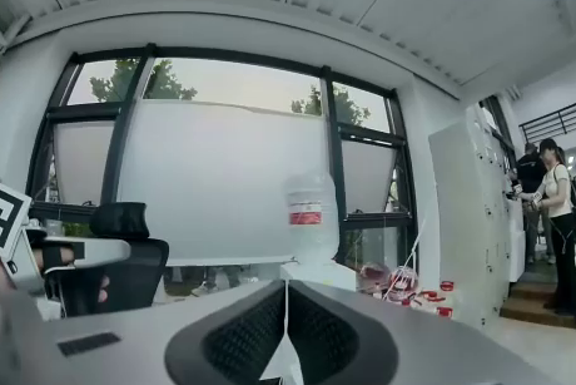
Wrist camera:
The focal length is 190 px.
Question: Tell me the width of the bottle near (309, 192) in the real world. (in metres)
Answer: The bottle near (309, 192): about 0.226 m.

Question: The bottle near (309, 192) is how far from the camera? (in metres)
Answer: Depth: 0.858 m.

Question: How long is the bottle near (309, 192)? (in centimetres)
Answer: Looks like 41.4 cm.

